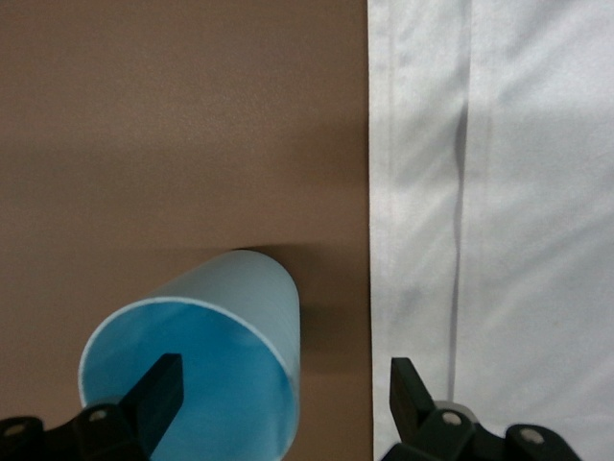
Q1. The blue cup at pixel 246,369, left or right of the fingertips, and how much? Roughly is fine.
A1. From here, 0.02 m to the left.

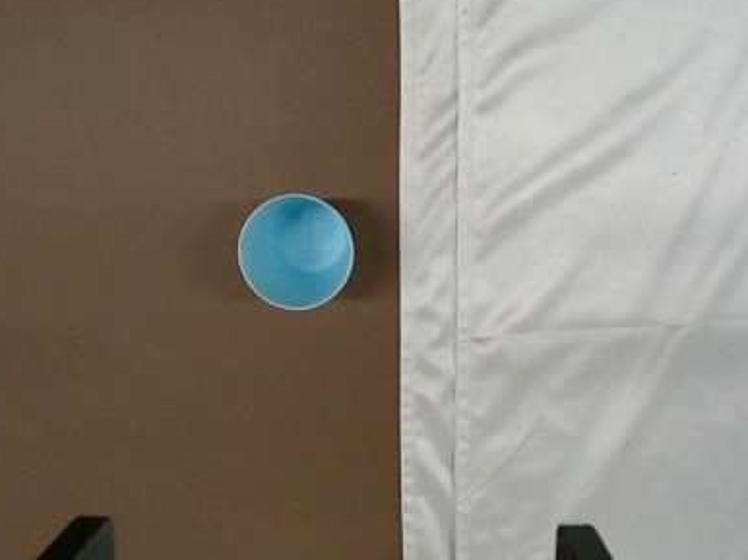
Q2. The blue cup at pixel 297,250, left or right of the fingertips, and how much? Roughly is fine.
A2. From here, 0.06 m to the left.

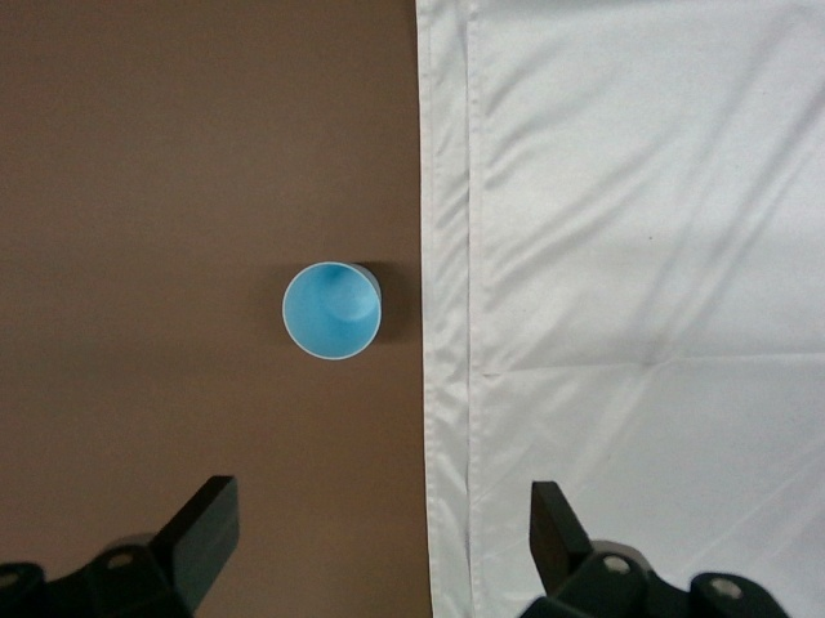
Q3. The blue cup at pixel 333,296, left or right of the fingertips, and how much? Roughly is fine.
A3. From here, 0.07 m to the left.

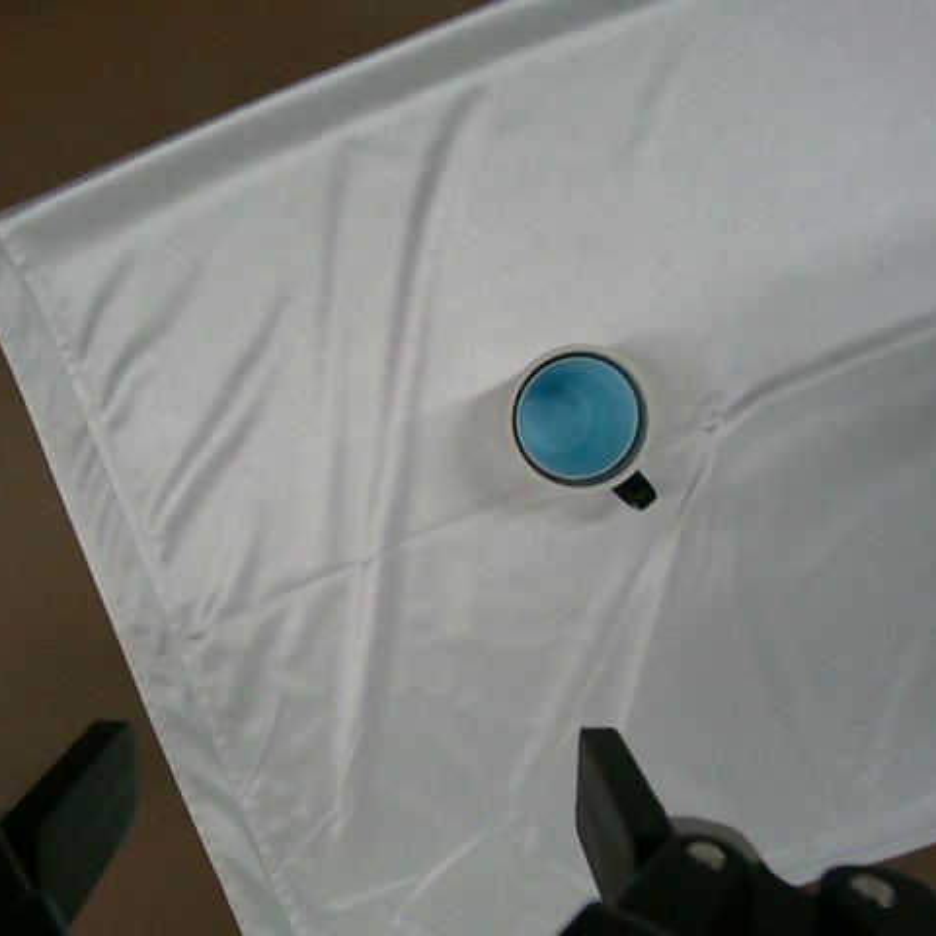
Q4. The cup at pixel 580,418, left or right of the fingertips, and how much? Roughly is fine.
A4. From here, 0.14 m to the right.

